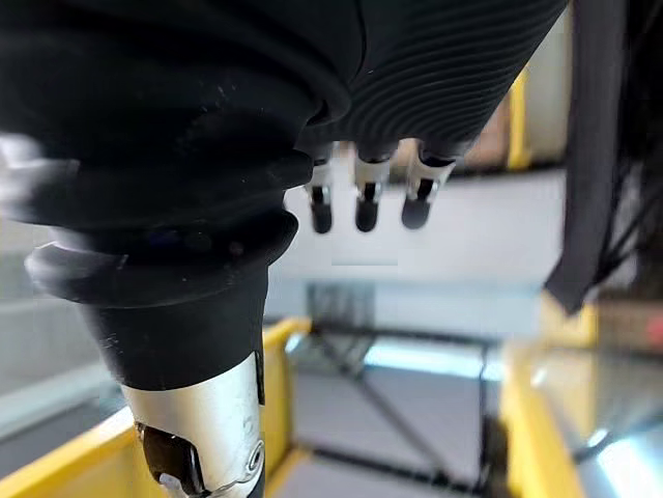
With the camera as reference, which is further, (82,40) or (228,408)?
(228,408)

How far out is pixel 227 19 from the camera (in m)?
0.040

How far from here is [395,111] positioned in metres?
0.075

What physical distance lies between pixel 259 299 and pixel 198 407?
0.024 meters

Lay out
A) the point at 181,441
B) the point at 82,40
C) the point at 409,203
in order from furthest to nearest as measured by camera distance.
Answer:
the point at 409,203 → the point at 181,441 → the point at 82,40

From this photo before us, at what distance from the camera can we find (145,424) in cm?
6.4

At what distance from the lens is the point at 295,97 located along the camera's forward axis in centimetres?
5.3

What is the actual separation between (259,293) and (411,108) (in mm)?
55

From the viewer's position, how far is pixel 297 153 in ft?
0.202

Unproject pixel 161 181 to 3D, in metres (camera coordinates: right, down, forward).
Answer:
(-0.023, -0.012, 0.045)

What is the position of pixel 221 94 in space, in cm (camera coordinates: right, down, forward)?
(-1.5, -2.4, 4.5)

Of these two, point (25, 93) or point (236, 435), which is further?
point (236, 435)

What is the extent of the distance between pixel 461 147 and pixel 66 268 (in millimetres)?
98

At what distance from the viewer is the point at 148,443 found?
66mm

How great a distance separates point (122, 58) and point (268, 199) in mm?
30

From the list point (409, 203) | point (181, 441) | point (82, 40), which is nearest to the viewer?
point (82, 40)

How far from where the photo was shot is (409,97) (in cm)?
7.0

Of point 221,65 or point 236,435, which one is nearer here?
point 221,65

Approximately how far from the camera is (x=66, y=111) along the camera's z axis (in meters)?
0.040

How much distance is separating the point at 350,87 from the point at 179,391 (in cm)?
6.9

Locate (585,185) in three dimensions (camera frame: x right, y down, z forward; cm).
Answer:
(85.3, -25.9, 101.5)

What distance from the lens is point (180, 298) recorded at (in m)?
0.050

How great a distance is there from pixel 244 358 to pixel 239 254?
0.079 ft
